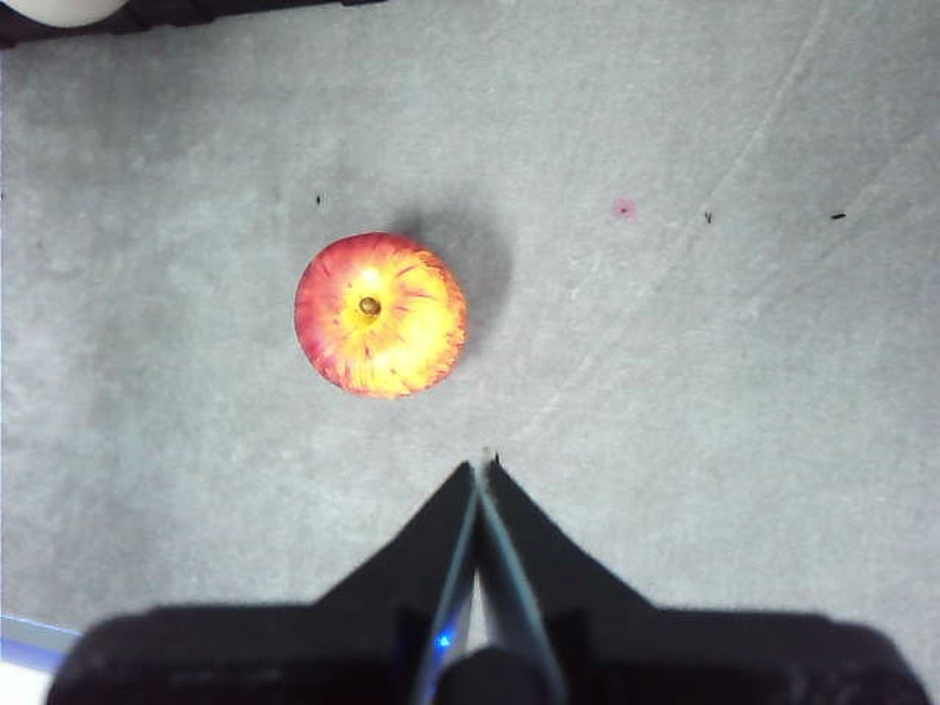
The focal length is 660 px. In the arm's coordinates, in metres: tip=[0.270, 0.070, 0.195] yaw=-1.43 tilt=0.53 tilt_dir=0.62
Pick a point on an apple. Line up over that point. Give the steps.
Apple: pixel (379, 307)
Where the gripper would land: (583, 441)
Error right in the image: about -0.080 m
Error up in the image: about 0.058 m
Image right, in the arm's axes = (cos(yaw), sin(yaw)) = (cos(-1.43), sin(-1.43)) = (0.140, -0.990)
Image up, in the arm's axes = (-sin(yaw), cos(yaw)) = (0.990, 0.140)
Move = error right * image right + error up * image up = -0.080 * (0.140, -0.990) + 0.058 * (0.990, 0.140) = (0.046, 0.087) m
Goal = tip + move = (0.270, 0.070) + (0.046, 0.087) = (0.316, 0.157) m
Length of the move = sqrt(0.046^2 + 0.087^2) = 0.098 m
Lined up to begin with (within 0.02 m)? 0.098 >= 0.02, so no
